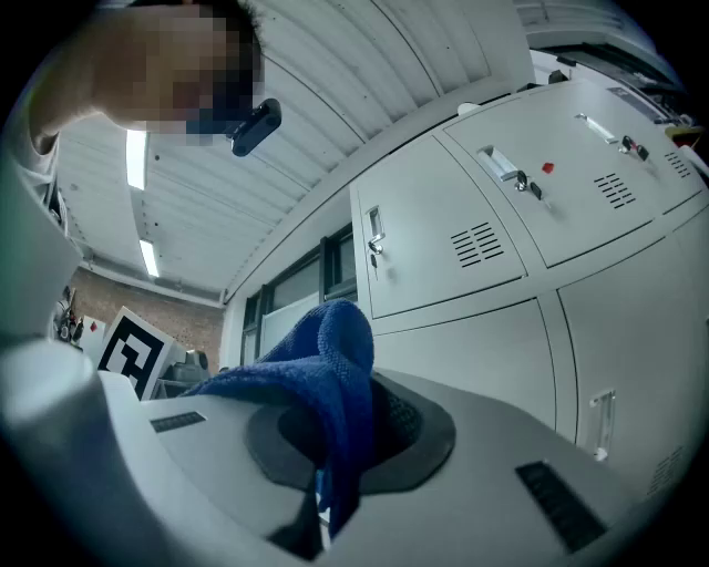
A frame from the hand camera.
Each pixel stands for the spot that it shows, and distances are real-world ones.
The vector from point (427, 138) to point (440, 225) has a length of 0.291 m.
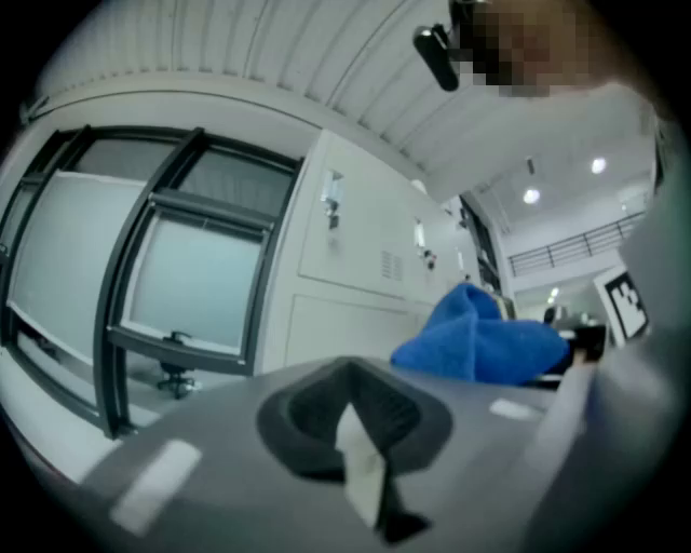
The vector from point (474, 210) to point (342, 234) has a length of 5.634 m.
